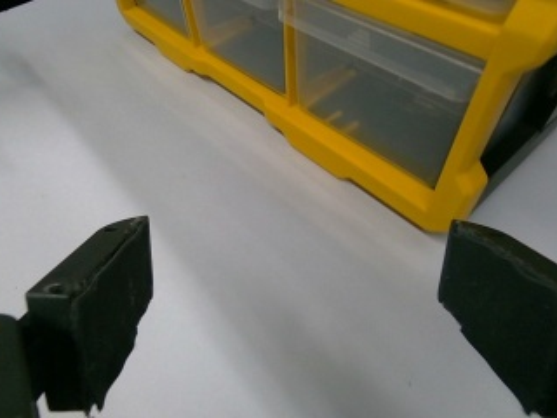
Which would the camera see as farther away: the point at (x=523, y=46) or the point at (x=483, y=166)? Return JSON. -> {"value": "point at (x=483, y=166)"}
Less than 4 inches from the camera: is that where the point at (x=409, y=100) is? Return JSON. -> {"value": false}
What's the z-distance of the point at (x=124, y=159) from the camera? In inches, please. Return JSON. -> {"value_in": 11.2}
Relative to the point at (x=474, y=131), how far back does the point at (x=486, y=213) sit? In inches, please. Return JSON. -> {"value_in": 2.6}
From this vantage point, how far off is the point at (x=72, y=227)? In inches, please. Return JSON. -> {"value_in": 9.7}
